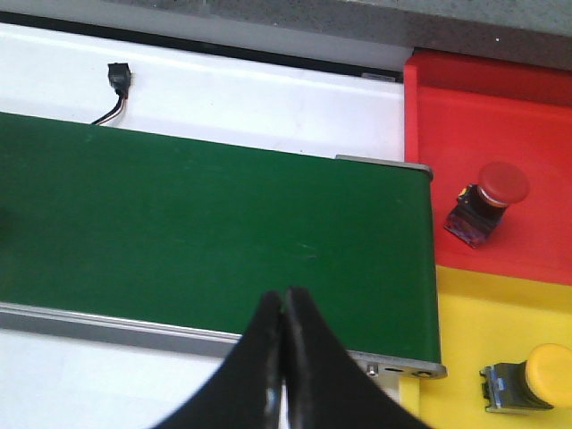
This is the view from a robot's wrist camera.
- Between saying the yellow tray near (495, 316) is on the photo's right and saying it is on the photo's left, which is accurate, the second or the first?
A. the first
B. the second
- A
- Someone facing the camera is told to glance toward the red button near (503, 182). With 12 o'clock straight ahead, should they glance nearer 9 o'clock or 3 o'clock?
A. 9 o'clock
B. 3 o'clock
- A
- Stitching this image onto the right end of a panorama, would the red tray near (477, 112) sit nearer the stitch line than the far edge?
A. no
B. yes
- A
